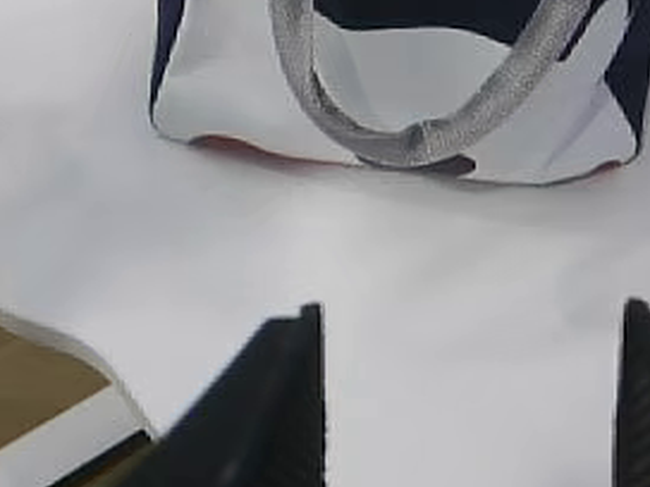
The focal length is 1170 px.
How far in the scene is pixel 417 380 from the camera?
0.486 meters

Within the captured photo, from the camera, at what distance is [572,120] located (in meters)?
0.508

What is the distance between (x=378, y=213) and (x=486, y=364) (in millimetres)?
89

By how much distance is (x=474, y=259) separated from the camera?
522 millimetres

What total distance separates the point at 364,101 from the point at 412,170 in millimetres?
80

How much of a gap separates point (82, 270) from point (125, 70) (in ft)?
0.371

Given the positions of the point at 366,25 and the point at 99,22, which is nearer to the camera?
the point at 366,25

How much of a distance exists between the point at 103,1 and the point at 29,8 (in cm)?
3.5

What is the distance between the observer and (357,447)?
1.539ft

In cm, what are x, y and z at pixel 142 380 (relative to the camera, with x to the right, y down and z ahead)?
(-7.1, 5.3, 48.5)

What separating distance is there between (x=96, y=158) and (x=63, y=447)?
0.805 meters

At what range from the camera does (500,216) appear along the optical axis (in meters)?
0.537

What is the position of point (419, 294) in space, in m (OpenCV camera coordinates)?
(0.041, 0.022, 0.511)

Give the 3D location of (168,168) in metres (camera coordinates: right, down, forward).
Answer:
(-0.070, -0.035, 0.545)

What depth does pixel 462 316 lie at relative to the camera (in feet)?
1.656

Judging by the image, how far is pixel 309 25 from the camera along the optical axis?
41.9 centimetres

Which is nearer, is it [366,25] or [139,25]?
[366,25]

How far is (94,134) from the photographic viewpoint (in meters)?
0.556

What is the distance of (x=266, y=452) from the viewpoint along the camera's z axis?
0.307 ft

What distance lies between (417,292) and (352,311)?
0.030m
